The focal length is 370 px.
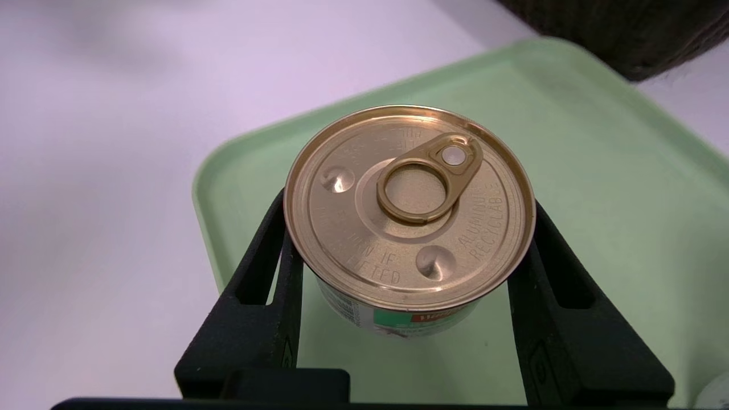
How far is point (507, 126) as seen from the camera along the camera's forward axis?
23.1 cm

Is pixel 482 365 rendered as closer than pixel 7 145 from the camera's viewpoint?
Yes

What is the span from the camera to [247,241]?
0.625 feet

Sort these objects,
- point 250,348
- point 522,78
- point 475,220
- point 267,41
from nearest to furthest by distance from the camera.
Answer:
point 250,348 → point 475,220 → point 522,78 → point 267,41

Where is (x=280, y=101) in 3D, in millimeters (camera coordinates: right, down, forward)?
(-58, -71, 249)

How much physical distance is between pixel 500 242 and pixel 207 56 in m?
0.270

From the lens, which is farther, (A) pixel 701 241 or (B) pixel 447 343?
(A) pixel 701 241

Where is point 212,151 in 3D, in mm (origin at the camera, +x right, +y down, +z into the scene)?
(-95, -34, 226)

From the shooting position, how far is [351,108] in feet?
0.769

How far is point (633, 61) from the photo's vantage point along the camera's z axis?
9.17 inches

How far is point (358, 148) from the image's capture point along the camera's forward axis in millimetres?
110

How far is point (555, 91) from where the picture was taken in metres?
0.247

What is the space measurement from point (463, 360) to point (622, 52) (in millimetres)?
215

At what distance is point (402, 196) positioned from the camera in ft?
0.325

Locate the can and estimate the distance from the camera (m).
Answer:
(409, 205), 0.097 m

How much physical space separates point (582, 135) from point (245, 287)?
22.1 centimetres

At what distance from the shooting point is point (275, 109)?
0.245 metres

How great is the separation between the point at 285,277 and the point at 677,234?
205 millimetres
